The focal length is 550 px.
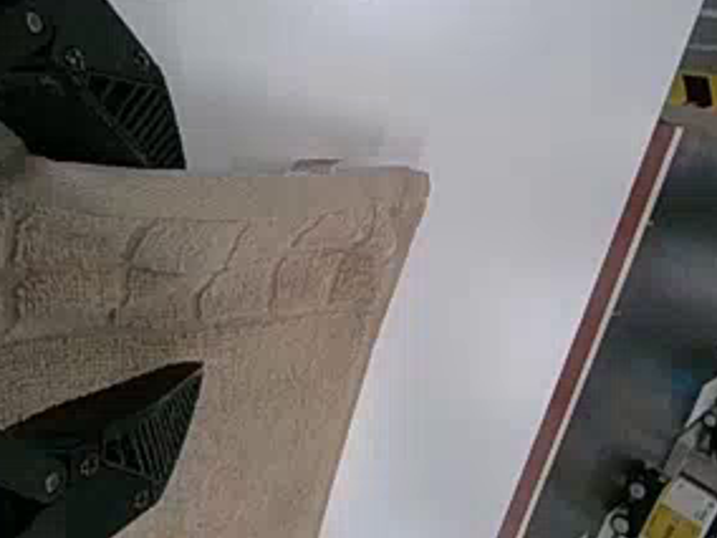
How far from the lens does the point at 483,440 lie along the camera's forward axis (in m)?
0.414

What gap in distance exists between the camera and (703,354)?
501.1cm

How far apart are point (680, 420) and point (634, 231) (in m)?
3.734

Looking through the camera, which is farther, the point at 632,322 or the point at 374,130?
the point at 632,322

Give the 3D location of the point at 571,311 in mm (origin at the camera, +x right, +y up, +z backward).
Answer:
(173, -35, -432)

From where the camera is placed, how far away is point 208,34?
18.3 cm

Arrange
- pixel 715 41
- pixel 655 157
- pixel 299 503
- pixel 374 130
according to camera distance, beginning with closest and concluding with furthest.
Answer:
1. pixel 374 130
2. pixel 299 503
3. pixel 715 41
4. pixel 655 157

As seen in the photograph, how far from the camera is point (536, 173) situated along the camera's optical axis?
324mm

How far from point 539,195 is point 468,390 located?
0.139m

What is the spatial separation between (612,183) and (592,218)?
0.030 metres

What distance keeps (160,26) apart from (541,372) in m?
0.375

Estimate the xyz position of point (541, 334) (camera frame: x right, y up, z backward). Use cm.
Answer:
(14.1, -5.1, -41.2)

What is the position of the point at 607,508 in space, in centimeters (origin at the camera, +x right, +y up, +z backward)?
(220.1, -212.7, -463.3)

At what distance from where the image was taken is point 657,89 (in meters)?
0.385

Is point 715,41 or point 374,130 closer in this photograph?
point 374,130

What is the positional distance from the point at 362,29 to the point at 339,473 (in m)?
0.230

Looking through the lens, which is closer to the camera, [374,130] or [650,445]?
[374,130]

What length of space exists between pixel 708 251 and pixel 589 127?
4302mm

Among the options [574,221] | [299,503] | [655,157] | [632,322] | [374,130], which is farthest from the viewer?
[632,322]

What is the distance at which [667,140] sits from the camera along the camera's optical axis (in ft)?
8.391

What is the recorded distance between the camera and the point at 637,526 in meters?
4.615

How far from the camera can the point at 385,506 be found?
35.7 centimetres

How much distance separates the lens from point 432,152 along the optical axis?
25.9cm
